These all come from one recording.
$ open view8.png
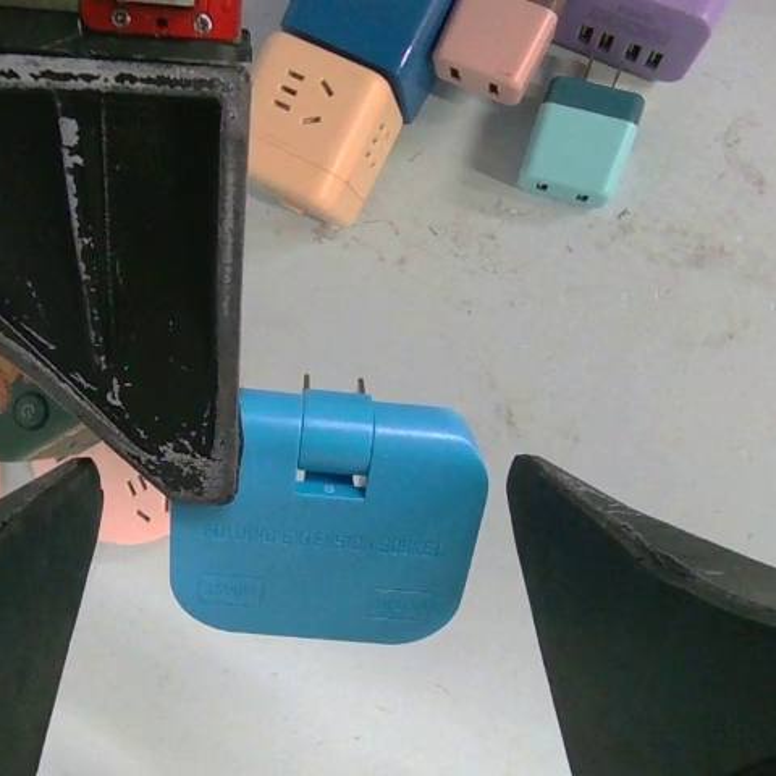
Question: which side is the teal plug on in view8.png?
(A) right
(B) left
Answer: A

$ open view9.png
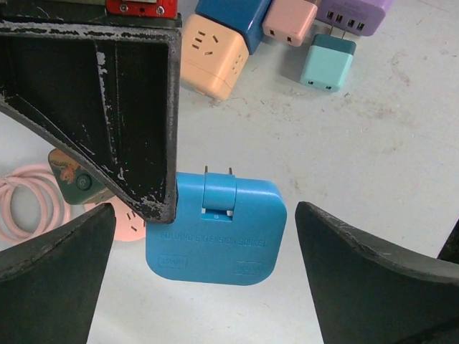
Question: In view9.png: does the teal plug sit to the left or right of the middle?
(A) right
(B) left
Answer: A

